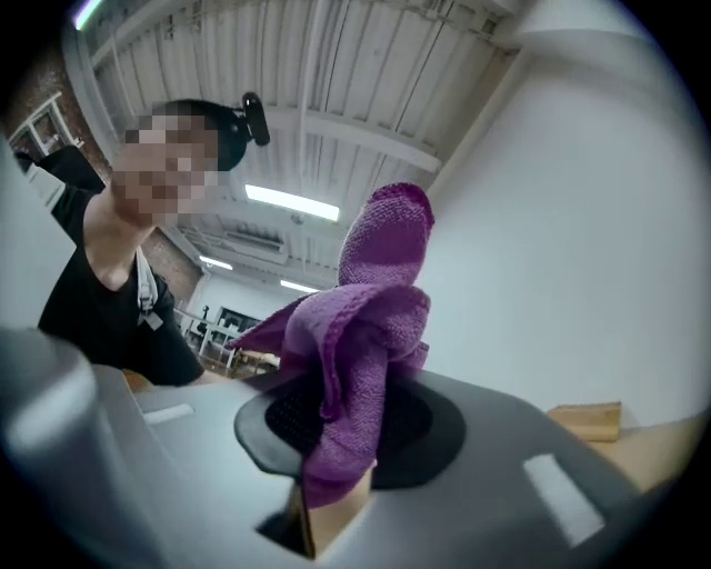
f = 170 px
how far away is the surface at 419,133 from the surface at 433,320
1.746 metres
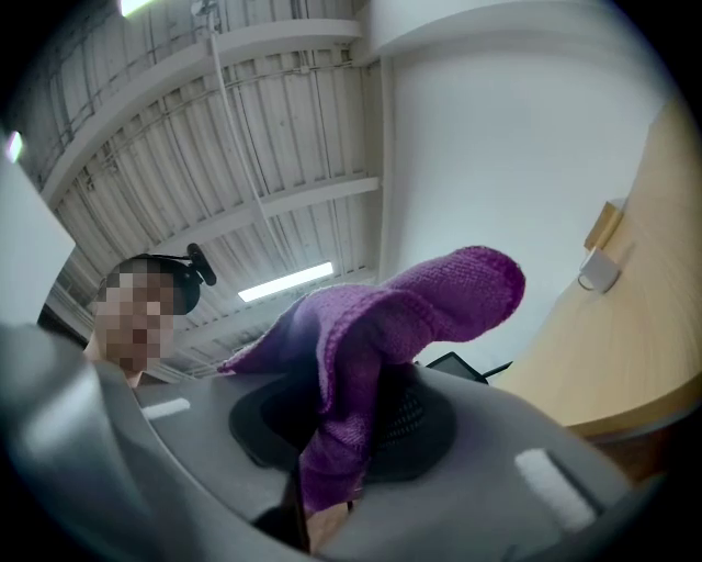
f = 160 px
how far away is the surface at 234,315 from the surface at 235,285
0.778 metres
